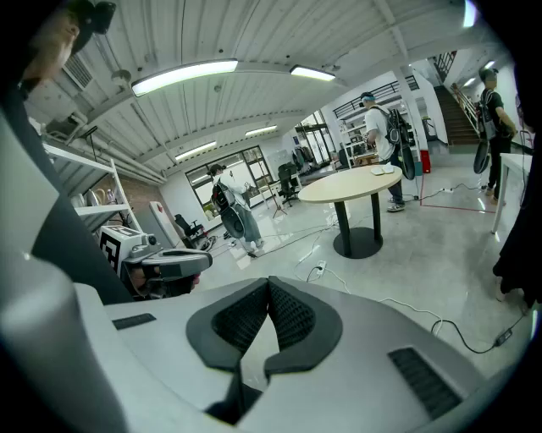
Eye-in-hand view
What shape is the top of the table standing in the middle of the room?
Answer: It is round.
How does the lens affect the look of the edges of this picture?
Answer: The wide-angle lens bends the scene and leaves the corners dark.
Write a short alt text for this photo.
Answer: Fisheye view past a gripper into a bright workspace where several people wearing backpack-like gear stand around a table.
Which is the more faraway one, the tabletop at <351, 184> or the spot at pixel <231, 249>?
Answer: the spot at pixel <231, 249>
Taking the spot at pixel <192, 135> as the closer one, how much farther is the spot at pixel <279, 146>?
Answer: roughly 2.92 m
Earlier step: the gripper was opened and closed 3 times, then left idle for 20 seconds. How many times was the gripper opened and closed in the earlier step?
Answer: 3 times
